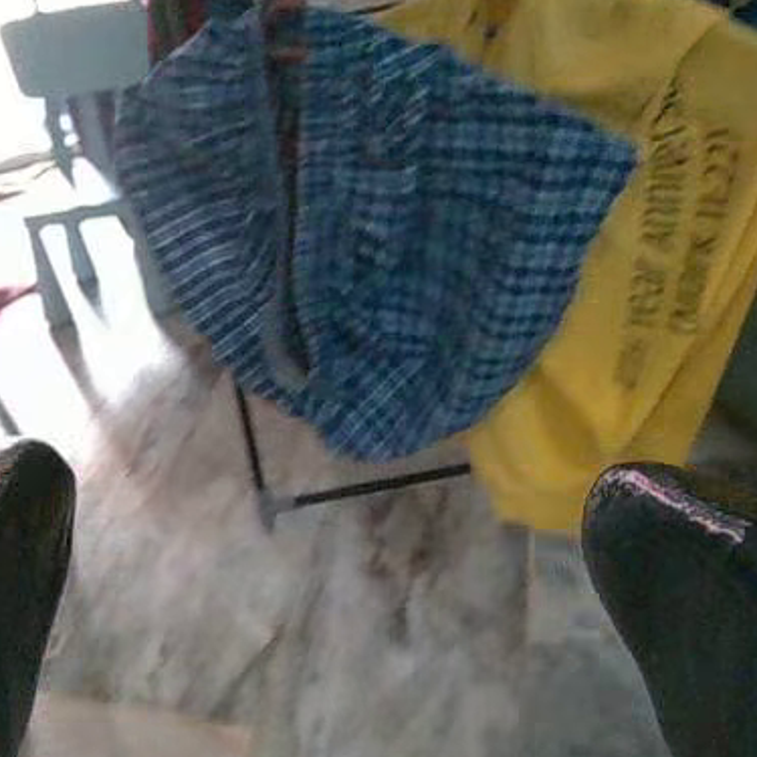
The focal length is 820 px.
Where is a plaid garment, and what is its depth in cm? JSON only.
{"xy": [453, 198], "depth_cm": 55.7}
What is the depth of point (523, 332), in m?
0.574
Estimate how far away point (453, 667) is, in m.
0.955
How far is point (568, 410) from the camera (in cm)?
66.4
